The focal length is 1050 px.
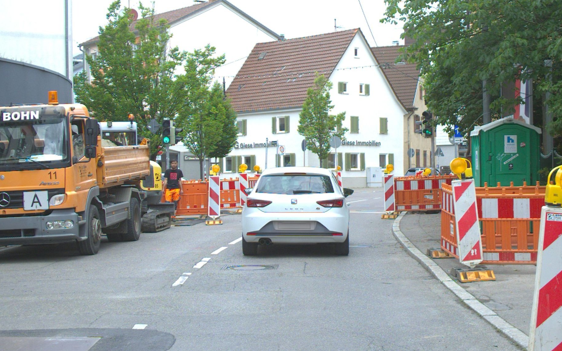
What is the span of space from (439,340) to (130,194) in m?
12.5

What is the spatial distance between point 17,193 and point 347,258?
17.5ft

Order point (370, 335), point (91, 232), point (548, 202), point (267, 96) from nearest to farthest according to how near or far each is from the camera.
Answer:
point (370, 335) < point (548, 202) < point (91, 232) < point (267, 96)

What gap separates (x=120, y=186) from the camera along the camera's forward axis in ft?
63.4

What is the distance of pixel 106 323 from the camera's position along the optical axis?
1001cm

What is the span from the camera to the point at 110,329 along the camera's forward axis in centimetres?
972

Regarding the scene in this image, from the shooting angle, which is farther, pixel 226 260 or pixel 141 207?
pixel 141 207

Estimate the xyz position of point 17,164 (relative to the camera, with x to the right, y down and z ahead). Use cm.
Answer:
(-420, -18, 1676)

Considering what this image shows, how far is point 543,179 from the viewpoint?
19.1 metres

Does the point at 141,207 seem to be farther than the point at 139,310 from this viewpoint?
Yes

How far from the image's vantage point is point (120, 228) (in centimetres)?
2000

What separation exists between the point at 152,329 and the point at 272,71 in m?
67.0

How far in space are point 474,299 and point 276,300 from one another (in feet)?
7.19

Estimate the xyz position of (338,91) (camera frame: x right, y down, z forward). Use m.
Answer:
(3.83, -5.58, 70.22)

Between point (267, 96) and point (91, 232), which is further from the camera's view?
point (267, 96)

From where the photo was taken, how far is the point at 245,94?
76078mm

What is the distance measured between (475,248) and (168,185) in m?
12.5

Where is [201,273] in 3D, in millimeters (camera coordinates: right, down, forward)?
(-1094, 1327, 14410)

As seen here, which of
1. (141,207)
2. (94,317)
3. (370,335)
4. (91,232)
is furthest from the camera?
(141,207)

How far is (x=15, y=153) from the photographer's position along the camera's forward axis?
18.1 metres

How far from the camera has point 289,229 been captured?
16222 mm

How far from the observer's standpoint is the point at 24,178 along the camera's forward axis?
1671cm

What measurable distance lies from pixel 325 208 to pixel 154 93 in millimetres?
28341
